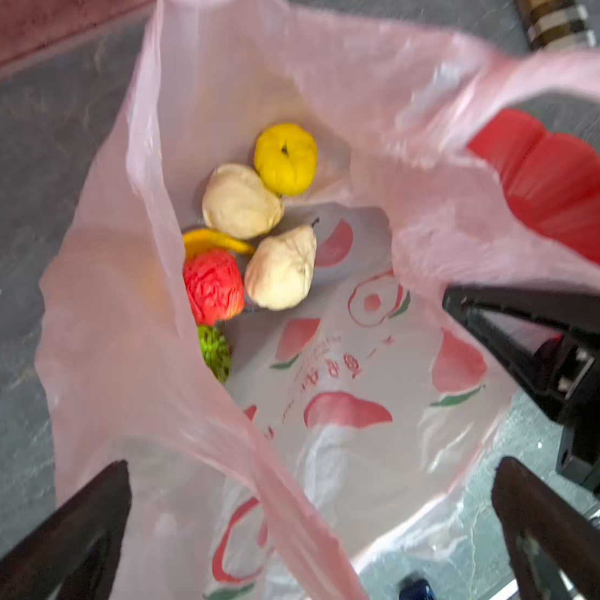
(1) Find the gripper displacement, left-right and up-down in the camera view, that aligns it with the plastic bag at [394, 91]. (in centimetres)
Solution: 2.6 centimetres to the right; 8.3 centimetres up
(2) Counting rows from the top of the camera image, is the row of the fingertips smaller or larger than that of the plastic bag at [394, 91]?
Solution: Larger
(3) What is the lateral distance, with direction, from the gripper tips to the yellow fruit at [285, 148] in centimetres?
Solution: 2.8 centimetres to the left
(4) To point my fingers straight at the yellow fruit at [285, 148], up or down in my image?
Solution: Up
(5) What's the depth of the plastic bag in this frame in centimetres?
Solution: 11.8 centimetres
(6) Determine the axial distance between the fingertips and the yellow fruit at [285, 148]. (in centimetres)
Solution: 34.7 centimetres
